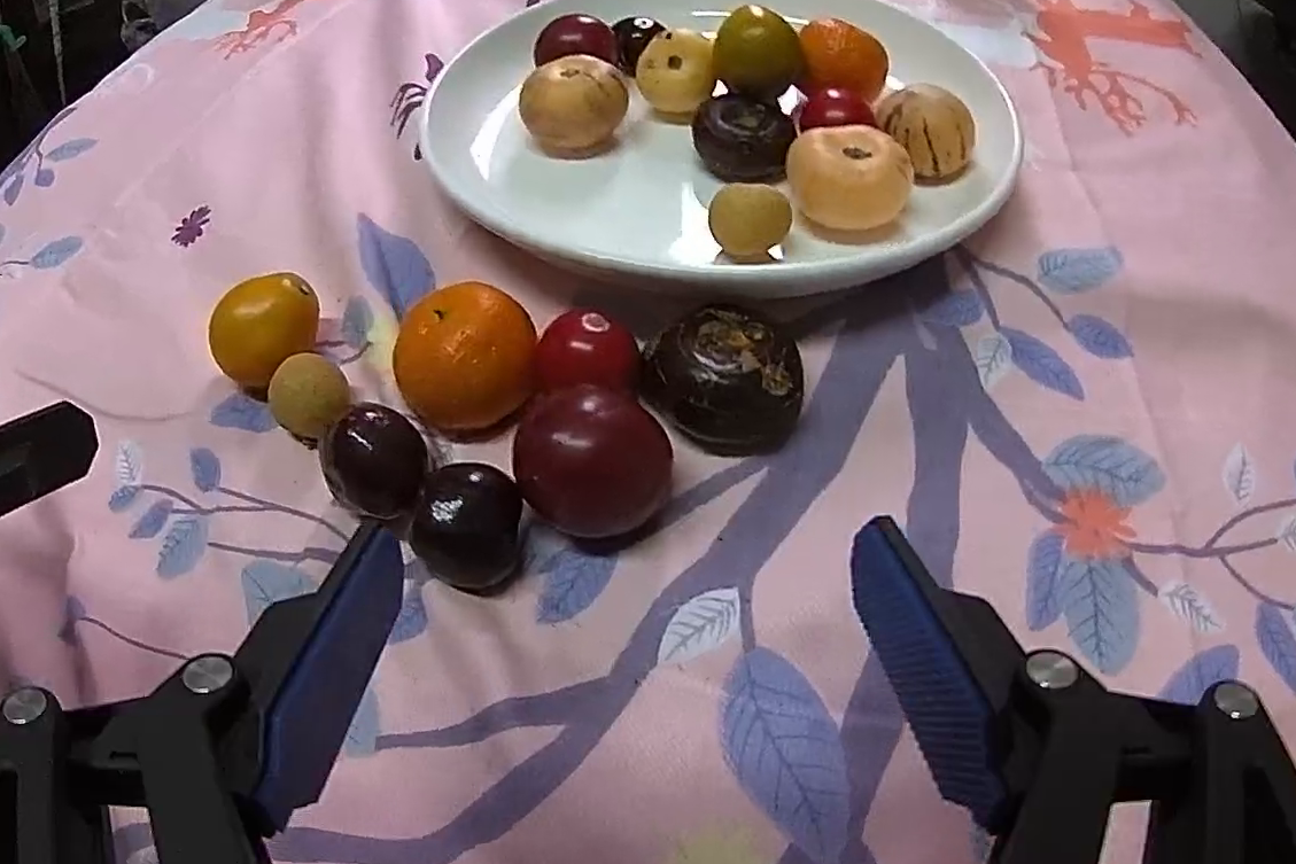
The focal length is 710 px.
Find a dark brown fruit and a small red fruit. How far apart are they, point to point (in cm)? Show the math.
Dark brown fruit: pixel (724, 376), depth: about 19.0 cm
Small red fruit: pixel (587, 348), depth: about 19.8 cm
Offset in the image plane: about 3.8 cm
Depth offset = 19.8 - 19.0 = 0.8 cm
Straight-line distance = sqrt(offset in the image plane^2 + depth offset^2) = sqrt(3.8^2 + 0.8^2) = 3.9 cm
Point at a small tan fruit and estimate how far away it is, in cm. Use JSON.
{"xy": [309, 396], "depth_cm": 20.2}
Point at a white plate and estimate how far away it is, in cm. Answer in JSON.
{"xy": [527, 181], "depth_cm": 28.3}
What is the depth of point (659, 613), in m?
0.170
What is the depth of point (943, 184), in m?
0.263
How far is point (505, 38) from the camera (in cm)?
33.2
